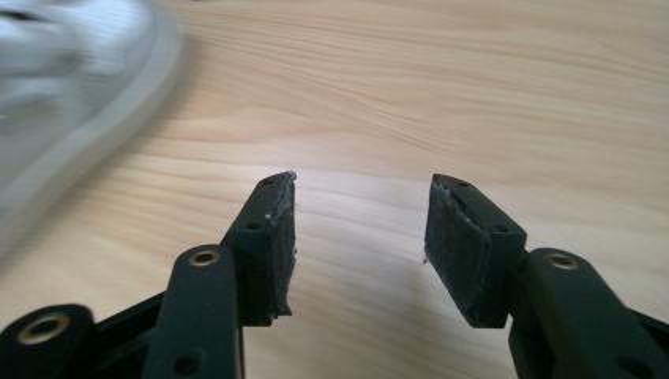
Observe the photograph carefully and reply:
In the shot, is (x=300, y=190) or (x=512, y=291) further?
(x=300, y=190)

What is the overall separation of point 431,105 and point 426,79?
0.055 ft

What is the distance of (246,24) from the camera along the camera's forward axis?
20.5 cm

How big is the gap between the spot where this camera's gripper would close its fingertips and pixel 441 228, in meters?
0.027

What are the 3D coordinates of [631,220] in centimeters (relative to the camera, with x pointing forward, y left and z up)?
(12.4, -10.9, -1.1)

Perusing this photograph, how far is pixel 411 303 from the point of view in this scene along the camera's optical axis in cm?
11.7

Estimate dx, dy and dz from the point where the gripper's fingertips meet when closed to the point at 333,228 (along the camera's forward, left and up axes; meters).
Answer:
(0.021, 0.009, -0.006)

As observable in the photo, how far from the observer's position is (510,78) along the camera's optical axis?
0.537 ft

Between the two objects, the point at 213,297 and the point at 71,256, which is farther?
the point at 71,256

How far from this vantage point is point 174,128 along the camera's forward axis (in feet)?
0.548

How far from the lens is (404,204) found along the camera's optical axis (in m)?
0.135

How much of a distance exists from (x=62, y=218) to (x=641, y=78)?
267mm

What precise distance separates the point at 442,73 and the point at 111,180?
0.541 feet

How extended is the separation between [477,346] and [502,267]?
4.9cm

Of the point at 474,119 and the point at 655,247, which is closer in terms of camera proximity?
the point at 655,247

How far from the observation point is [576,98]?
15.4 centimetres

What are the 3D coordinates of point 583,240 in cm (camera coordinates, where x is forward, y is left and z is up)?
(12.2, -9.0, -1.8)

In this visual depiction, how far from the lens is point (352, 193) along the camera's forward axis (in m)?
0.140

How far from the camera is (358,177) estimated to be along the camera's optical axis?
0.143 metres

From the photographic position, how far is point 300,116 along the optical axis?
163 millimetres

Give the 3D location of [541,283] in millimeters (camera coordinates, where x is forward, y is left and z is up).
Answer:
(63, -39, -17)

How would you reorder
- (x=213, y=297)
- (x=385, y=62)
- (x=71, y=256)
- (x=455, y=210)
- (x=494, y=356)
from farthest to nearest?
(x=385, y=62)
(x=71, y=256)
(x=494, y=356)
(x=455, y=210)
(x=213, y=297)

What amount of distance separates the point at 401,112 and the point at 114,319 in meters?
0.134

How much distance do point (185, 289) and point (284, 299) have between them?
0.033m

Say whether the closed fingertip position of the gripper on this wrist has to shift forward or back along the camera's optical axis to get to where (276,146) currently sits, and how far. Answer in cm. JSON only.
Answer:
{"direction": "forward", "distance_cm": 4.3}

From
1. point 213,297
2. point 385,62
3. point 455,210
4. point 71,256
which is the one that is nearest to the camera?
point 213,297

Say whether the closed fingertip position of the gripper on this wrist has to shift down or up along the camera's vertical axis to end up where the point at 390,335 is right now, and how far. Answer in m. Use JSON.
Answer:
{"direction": "down", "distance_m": 0.039}
